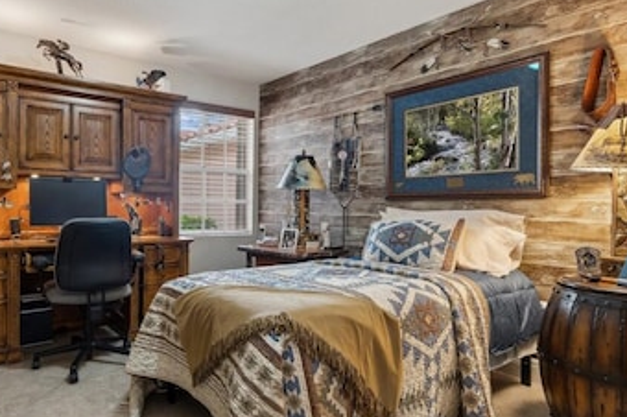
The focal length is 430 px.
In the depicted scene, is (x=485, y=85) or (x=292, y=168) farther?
(x=292, y=168)

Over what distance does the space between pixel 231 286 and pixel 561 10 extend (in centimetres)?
258

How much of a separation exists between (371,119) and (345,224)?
97 centimetres

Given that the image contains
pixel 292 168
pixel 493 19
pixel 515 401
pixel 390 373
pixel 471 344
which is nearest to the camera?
pixel 390 373

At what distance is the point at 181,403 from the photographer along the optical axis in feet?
7.55

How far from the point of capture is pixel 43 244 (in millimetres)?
2742

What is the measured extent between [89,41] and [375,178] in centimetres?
275

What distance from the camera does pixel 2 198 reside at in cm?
308

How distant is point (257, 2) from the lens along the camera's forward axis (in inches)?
118

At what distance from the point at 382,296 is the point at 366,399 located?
0.47 metres

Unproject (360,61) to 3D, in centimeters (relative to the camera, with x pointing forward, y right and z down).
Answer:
(399, 36, -131)

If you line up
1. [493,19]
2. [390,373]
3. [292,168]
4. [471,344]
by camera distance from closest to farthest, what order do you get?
[390,373] → [471,344] → [493,19] → [292,168]

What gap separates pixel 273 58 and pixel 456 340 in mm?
3032

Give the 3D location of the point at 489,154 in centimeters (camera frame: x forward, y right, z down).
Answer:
(319, 113, -37)

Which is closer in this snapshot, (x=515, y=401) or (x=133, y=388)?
(x=133, y=388)

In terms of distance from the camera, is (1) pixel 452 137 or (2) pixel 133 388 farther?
(1) pixel 452 137

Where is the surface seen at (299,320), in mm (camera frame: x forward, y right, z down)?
(1584, -70, 404)

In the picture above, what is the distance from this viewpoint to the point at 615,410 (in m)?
2.10

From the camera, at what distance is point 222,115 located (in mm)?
4662

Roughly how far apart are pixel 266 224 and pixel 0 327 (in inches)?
110

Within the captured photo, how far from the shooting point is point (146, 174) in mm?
3663

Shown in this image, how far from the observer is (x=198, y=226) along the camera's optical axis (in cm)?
457

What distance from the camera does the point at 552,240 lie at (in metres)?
2.96
